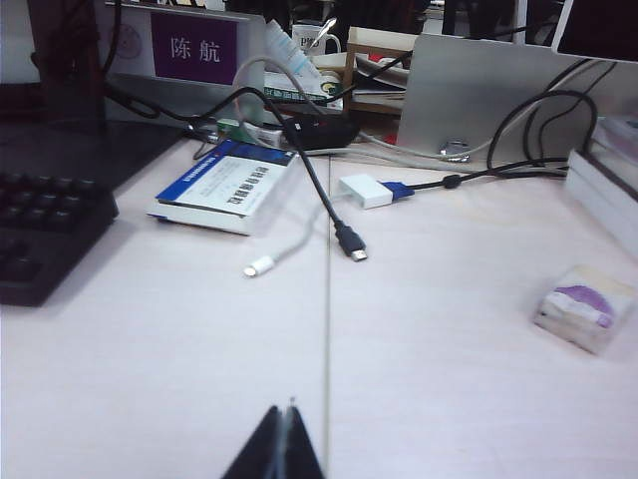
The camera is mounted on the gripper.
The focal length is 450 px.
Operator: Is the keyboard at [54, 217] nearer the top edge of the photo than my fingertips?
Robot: Yes.
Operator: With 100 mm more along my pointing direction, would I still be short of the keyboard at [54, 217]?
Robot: Yes.
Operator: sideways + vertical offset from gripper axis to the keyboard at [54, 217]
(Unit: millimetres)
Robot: 204 to the left, 75 down
